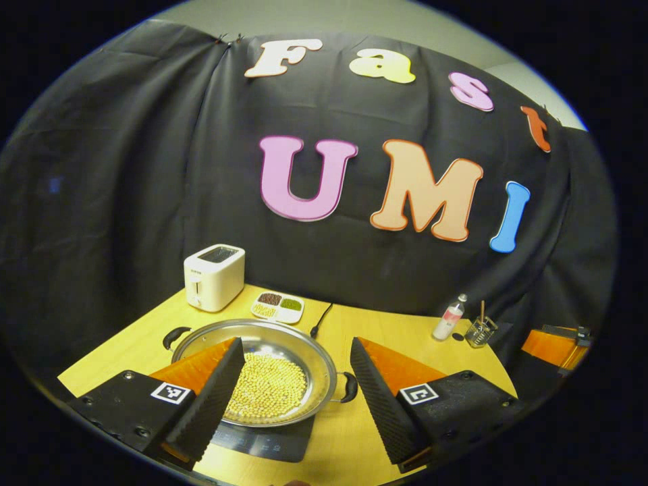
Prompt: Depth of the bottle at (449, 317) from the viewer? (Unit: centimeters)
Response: 53.6

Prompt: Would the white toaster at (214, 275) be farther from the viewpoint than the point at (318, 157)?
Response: no

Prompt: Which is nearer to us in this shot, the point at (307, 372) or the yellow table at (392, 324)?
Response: point at (307, 372)

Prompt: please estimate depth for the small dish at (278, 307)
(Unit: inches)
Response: 24.0

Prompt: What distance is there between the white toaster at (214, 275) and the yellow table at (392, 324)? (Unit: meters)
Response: 0.571

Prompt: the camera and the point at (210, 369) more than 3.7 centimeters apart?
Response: yes

